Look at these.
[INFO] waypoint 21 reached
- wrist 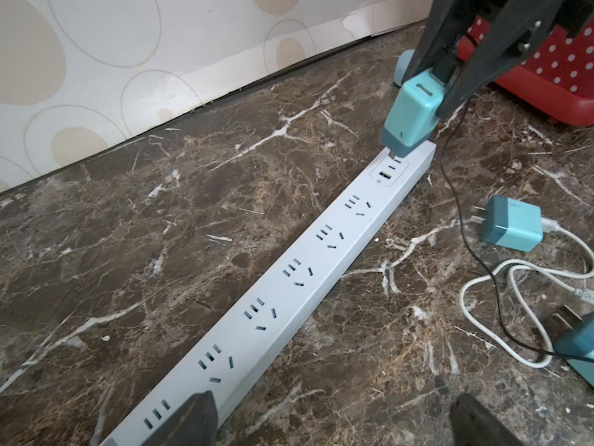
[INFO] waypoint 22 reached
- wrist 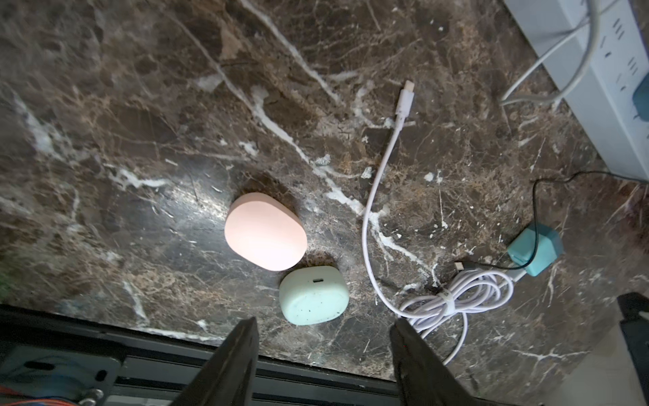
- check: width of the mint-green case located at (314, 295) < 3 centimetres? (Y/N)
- N
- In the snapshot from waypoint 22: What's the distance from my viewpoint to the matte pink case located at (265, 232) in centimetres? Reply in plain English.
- Around 15.2 centimetres.
